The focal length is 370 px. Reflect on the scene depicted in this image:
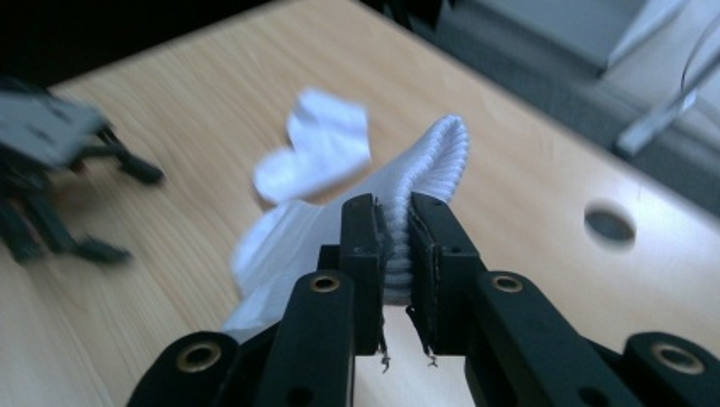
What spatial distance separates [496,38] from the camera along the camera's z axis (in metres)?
1.694

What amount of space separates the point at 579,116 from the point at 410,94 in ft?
4.177

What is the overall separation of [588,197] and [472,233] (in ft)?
0.464

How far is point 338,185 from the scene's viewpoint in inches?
15.17

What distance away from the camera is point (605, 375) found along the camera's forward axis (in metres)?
0.048

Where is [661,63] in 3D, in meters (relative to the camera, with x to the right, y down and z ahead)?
(1.207, -0.558, 1.464)

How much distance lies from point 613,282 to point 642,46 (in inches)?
65.72

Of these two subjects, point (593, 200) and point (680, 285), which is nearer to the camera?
point (680, 285)

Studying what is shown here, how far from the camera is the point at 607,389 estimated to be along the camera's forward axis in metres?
0.047

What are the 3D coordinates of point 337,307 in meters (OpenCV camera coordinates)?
(-0.004, 0.018, 0.062)

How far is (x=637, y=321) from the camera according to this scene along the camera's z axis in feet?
1.047

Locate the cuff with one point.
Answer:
(399, 246)

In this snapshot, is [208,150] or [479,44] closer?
[208,150]

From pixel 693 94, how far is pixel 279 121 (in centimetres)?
160.2

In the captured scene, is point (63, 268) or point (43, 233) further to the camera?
point (63, 268)

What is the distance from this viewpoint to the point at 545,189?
395mm

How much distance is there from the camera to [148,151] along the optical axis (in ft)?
1.314

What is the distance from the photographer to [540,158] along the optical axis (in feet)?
1.376
